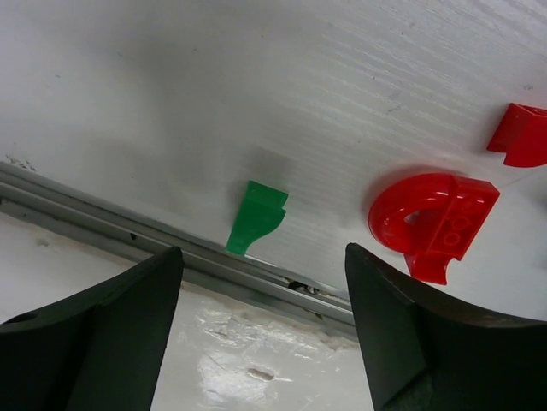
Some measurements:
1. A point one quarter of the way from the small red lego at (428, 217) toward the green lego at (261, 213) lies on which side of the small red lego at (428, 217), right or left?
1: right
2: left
2
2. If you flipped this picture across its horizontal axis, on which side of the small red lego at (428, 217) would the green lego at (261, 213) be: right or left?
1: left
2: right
1
